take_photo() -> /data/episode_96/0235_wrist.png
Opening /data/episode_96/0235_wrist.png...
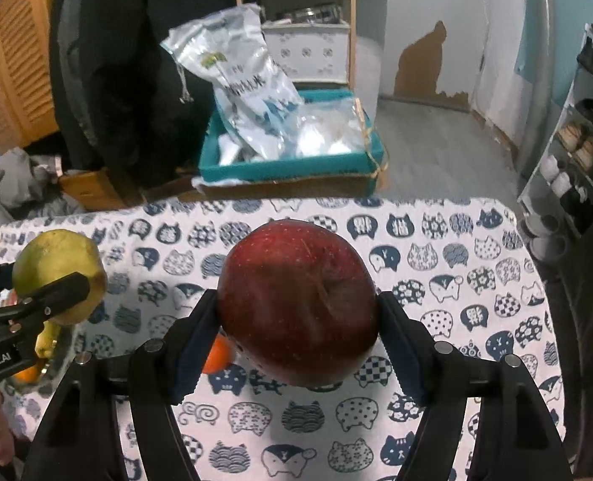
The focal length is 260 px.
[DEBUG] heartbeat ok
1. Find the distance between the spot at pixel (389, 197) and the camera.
Roughly 35.3 inches
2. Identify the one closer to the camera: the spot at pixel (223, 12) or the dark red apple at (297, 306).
The dark red apple at (297, 306)
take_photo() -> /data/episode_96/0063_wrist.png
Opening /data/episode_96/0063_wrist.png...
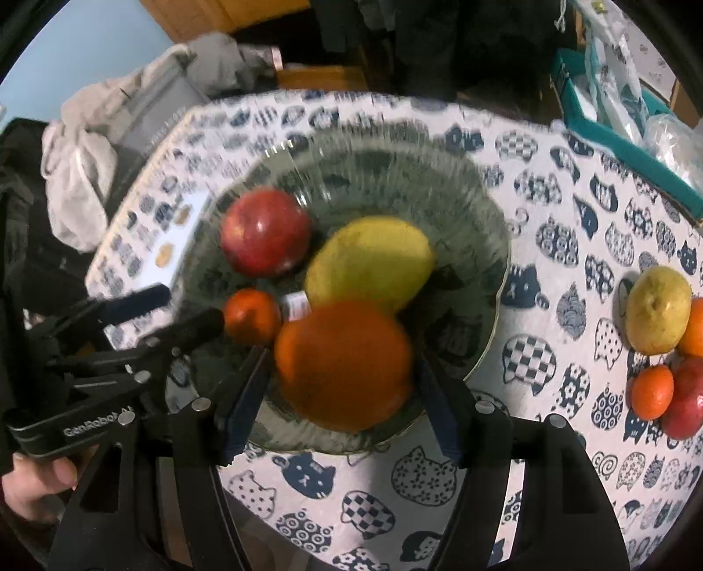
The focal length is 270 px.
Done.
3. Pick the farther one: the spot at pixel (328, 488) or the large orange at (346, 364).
The spot at pixel (328, 488)
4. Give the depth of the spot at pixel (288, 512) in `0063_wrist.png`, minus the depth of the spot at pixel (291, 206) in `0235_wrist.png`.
-7.5 inches
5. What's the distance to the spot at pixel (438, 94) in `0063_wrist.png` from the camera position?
Roughly 21.3 inches
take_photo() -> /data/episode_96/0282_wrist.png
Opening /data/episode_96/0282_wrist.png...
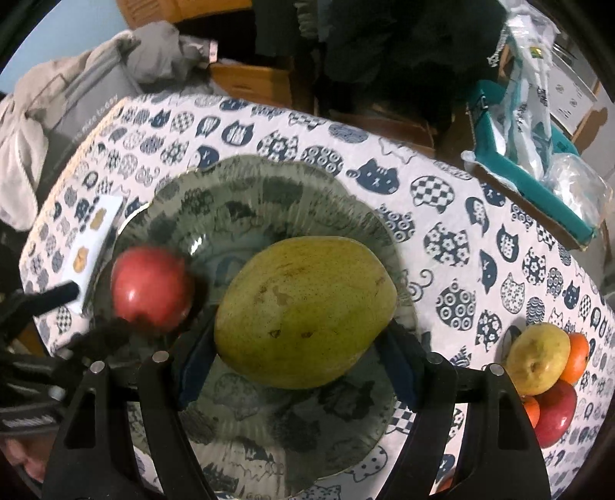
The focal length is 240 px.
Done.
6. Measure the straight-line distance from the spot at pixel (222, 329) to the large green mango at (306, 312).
Roughly 1.4 inches
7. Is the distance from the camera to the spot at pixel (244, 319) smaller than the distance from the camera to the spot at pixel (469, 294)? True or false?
True
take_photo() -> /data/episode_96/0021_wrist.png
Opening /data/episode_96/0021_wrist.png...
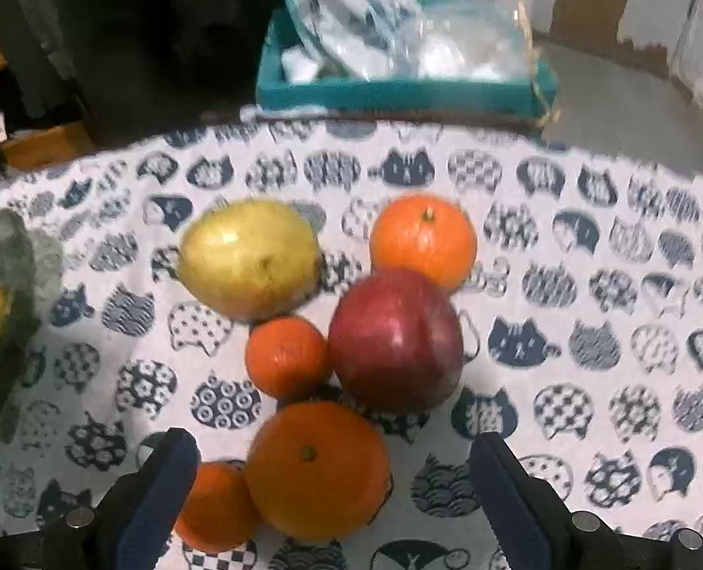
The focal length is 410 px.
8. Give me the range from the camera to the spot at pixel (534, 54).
Roughly 14.4 inches
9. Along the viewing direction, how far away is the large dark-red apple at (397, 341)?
Roughly 6.9 inches
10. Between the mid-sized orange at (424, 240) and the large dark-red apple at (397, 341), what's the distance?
Roughly 2.6 inches
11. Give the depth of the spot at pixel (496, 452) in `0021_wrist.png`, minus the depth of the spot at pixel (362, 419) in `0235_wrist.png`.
-4.2 inches
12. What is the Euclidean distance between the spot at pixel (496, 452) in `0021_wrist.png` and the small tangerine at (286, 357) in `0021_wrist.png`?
Roughly 4.8 inches
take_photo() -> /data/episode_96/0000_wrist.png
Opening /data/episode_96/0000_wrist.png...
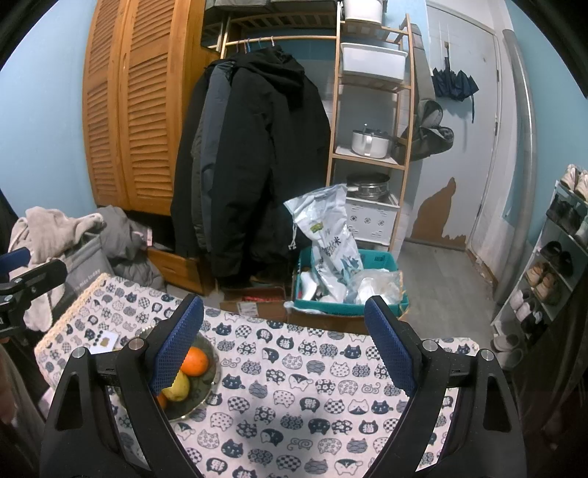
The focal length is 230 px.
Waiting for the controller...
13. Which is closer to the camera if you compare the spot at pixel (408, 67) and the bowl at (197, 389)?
The bowl at (197, 389)
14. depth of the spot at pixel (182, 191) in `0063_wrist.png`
Roughly 12.9 inches
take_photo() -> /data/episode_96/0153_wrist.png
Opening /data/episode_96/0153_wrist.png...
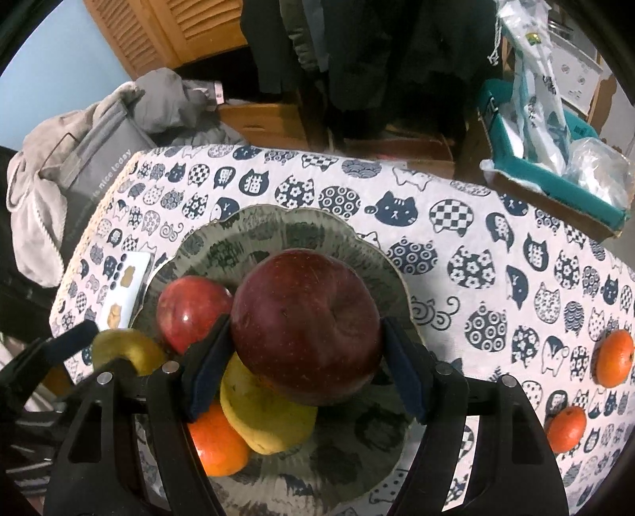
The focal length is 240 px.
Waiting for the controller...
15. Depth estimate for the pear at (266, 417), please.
Roughly 4.5 inches
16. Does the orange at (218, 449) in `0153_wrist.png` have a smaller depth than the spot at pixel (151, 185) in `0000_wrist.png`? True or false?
True
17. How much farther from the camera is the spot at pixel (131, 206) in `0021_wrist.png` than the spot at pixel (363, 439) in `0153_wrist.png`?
5.6 inches
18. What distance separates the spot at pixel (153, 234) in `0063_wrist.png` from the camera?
Roughly 12.6 inches
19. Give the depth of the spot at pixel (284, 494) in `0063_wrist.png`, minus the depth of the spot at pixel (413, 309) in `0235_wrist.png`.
-4.6 inches
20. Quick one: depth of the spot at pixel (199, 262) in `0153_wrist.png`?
Roughly 9.6 inches
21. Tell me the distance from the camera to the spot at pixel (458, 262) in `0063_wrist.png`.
Roughly 6.8 inches
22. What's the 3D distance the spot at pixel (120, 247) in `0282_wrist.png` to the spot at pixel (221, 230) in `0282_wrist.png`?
Roughly 3.9 inches
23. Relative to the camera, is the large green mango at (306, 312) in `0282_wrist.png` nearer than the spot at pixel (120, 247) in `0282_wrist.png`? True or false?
True
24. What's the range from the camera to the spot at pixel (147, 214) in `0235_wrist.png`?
Roughly 13.2 inches
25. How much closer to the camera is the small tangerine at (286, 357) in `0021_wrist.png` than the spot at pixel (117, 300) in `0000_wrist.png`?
12.6 inches
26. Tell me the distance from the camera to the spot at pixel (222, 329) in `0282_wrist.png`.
Roughly 3.5 inches
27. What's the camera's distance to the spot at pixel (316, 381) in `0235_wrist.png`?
Roughly 3.7 inches
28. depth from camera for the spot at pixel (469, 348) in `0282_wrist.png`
Roughly 5.3 inches
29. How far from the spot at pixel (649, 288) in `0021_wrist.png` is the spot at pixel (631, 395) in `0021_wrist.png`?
Roughly 3.5 inches
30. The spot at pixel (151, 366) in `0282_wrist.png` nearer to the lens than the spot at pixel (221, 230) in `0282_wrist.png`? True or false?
True
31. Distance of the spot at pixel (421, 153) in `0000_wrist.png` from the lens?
Roughly 28.6 inches
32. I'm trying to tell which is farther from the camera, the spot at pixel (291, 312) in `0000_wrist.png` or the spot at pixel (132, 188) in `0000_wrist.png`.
The spot at pixel (132, 188) in `0000_wrist.png`
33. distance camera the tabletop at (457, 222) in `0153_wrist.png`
Roughly 7.0 inches
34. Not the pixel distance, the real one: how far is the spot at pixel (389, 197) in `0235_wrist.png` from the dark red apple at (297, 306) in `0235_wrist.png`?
Roughly 35.2 inches
